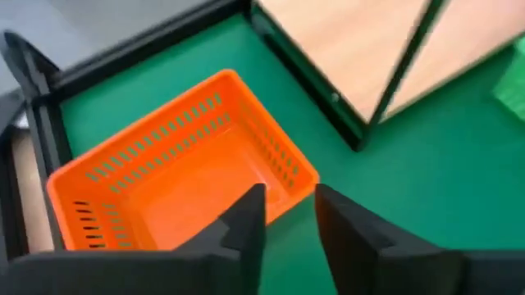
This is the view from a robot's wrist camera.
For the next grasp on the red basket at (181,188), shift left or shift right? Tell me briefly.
Left.
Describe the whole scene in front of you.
An orange plastic basket with slotted sides sits empty on a green surface, next to dark frame bars. A pale, wood-coloured panel is at the top, and part of a bright green object shows at the right edge. Your dark gripper fingers reach in from the bottom, and the image is somewhat blurry.
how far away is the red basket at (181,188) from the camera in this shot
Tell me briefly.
Looks like 23.1 cm.
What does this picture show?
An empty orange plastic basket rests on a green surface beside a dark frame, with your black gripper fingers at the bottom of the view.
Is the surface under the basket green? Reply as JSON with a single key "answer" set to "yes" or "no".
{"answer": "yes"}
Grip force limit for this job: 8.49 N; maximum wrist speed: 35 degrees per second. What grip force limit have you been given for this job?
The grip force limit is 8.49 N.
